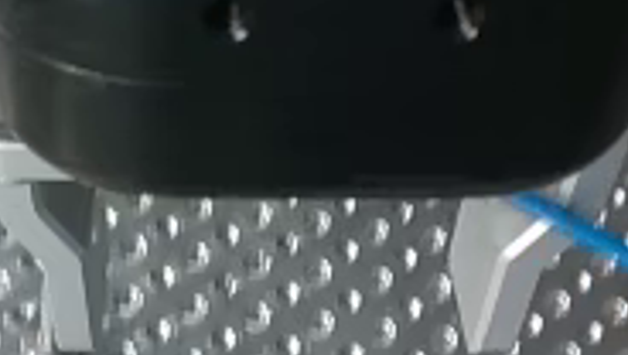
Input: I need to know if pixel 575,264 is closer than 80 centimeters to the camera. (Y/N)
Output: Y.
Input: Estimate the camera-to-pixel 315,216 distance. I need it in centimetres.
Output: Depth: 34.7 centimeters.
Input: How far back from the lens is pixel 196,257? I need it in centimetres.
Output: That's 32.8 centimeters.
